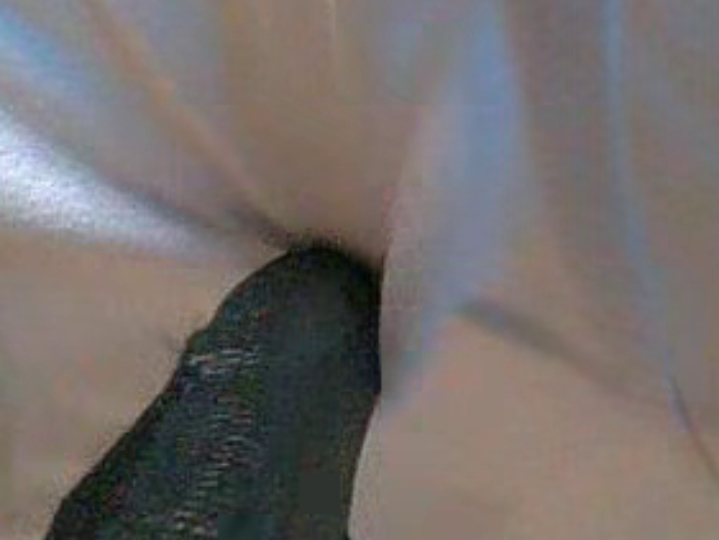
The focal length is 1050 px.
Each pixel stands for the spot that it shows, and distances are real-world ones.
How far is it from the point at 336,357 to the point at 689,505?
0.150 feet

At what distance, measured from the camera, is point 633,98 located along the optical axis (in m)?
0.071

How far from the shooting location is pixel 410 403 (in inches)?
4.00

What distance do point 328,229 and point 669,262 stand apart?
31mm

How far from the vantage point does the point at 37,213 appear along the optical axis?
3.79 inches

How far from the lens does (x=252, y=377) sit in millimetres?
76

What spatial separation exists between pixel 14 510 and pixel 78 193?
0.171ft

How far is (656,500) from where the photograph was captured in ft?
0.354

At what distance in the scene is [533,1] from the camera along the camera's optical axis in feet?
0.226

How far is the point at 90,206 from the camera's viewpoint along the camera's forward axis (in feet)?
0.316

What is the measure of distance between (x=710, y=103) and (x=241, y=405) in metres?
0.038

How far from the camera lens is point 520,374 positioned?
0.314 ft

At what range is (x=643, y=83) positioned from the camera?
0.070 m

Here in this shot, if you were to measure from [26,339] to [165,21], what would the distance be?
0.043m

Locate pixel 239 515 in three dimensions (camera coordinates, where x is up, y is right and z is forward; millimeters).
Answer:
(-15, -7, 66)

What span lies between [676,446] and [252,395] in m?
0.047

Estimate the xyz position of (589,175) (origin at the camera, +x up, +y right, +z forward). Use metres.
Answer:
(0.007, 0.017, 0.076)

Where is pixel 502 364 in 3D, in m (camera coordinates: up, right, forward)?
(-0.009, 0.013, 0.095)
